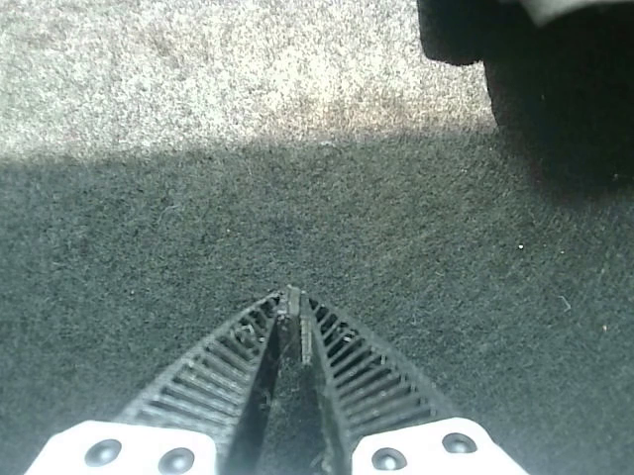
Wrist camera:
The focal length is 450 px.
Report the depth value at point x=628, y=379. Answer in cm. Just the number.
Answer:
13.6
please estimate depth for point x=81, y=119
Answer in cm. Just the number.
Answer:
15.8
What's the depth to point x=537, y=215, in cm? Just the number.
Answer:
14.3
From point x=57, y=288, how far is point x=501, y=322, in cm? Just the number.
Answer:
14.6
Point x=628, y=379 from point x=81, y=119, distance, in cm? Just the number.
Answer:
19.7
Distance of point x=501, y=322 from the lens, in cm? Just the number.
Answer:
14.1
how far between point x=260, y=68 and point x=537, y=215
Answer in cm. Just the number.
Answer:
10.4
